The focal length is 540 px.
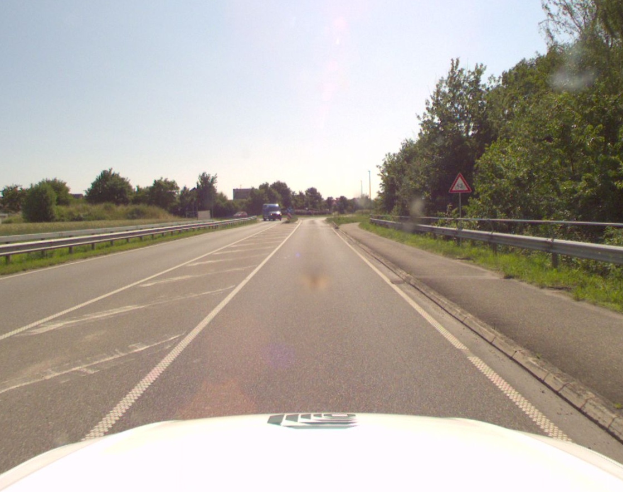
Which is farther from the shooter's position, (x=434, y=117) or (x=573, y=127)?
(x=434, y=117)

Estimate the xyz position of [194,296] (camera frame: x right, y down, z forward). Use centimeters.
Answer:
(-215, 90, 1000)

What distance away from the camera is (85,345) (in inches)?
250

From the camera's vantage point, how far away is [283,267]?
1507cm

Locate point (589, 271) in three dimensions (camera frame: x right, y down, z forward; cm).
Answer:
(583, 51, 1150)

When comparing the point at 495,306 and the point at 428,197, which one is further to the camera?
the point at 428,197

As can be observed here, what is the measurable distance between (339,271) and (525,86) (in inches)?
1044

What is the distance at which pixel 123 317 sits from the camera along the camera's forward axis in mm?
8039

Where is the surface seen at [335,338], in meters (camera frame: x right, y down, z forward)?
(0.27, 1.08, 6.56)

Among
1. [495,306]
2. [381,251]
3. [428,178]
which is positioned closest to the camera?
[495,306]

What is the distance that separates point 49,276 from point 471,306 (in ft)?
33.7

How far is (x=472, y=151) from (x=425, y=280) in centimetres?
1921

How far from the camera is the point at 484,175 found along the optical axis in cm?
2229

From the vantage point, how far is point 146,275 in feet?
44.5

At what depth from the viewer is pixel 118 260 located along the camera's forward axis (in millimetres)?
17666

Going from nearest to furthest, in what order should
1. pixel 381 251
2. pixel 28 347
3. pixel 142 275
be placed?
pixel 28 347
pixel 142 275
pixel 381 251

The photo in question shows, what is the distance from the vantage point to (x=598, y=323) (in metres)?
6.88

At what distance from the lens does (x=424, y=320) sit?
24.9 ft

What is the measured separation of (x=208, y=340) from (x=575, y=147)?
45.3ft

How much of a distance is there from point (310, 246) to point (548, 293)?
51.9ft

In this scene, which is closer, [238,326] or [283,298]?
[238,326]

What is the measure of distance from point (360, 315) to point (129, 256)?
533 inches

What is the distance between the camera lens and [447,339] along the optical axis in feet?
21.4
